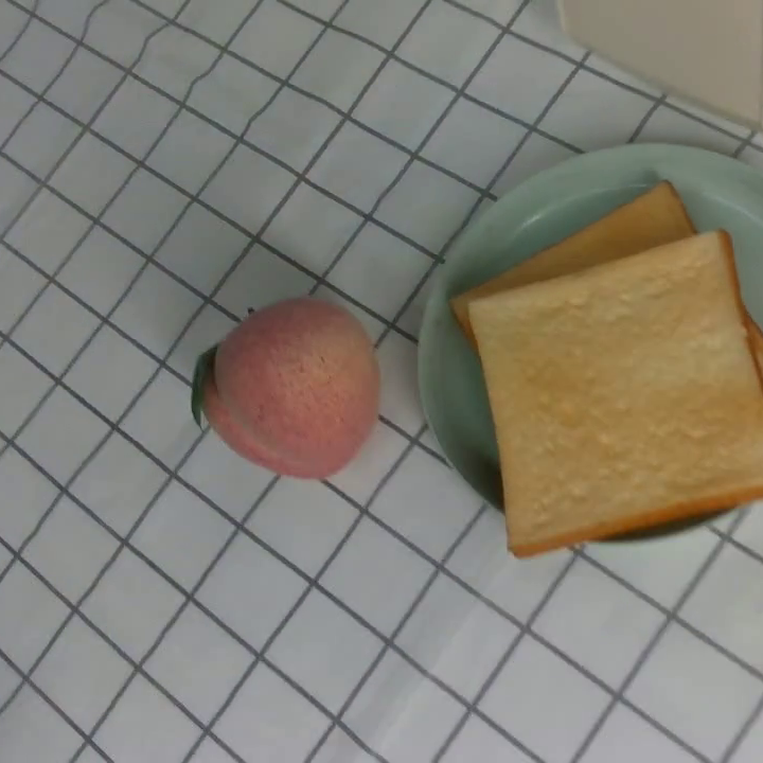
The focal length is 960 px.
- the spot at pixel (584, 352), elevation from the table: 3 cm
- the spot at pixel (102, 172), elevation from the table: 0 cm
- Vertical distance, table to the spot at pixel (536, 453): 3 cm
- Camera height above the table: 41 cm
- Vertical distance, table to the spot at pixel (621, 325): 3 cm
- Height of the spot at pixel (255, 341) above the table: 8 cm
